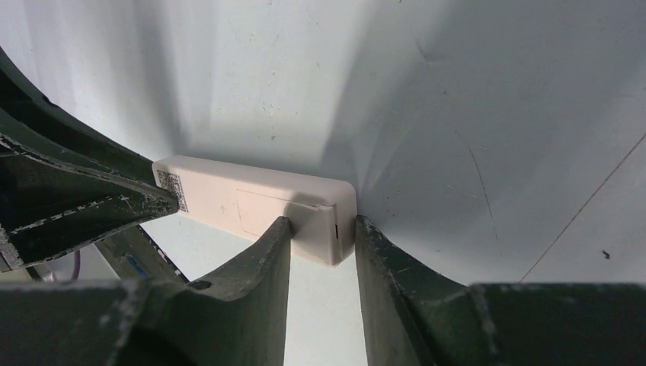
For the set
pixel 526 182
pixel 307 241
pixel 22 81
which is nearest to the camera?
pixel 526 182

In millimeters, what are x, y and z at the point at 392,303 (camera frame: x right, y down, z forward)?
(15, 26, 71)

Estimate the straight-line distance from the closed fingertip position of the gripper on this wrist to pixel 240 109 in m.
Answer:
0.079

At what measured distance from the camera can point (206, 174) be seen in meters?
0.178

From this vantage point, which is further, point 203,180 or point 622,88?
point 203,180

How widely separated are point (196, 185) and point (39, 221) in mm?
77

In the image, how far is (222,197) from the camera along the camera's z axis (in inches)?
6.87

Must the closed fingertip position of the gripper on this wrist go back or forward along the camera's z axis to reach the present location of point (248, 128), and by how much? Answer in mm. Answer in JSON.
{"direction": "forward", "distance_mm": 30}

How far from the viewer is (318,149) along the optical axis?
0.154m

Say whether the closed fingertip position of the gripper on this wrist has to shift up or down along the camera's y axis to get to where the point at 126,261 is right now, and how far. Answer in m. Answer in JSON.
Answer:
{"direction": "down", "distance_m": 0.070}

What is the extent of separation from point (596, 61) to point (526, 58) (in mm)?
17

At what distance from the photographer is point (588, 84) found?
0.293ft

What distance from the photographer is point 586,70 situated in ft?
0.291

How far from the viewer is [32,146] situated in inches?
5.75

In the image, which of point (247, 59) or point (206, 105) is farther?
point (206, 105)

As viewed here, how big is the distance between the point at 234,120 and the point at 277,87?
0.134 ft

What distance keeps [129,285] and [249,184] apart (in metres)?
0.125

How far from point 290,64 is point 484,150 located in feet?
0.296

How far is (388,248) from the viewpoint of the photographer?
10.2 cm

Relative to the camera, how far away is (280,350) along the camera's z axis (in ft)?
0.363

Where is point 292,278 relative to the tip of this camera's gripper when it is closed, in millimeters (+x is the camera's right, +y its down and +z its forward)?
(-19, 39, 47)

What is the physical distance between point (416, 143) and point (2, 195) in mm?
188

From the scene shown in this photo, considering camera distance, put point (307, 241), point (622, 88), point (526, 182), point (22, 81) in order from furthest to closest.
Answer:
point (22, 81) → point (307, 241) → point (526, 182) → point (622, 88)

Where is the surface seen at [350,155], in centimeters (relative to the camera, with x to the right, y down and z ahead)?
(1.1, -1.3, 14.4)

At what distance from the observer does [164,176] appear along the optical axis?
0.210 meters

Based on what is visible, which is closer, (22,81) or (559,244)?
(559,244)

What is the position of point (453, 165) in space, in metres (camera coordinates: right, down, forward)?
(0.046, -0.007, 0.118)
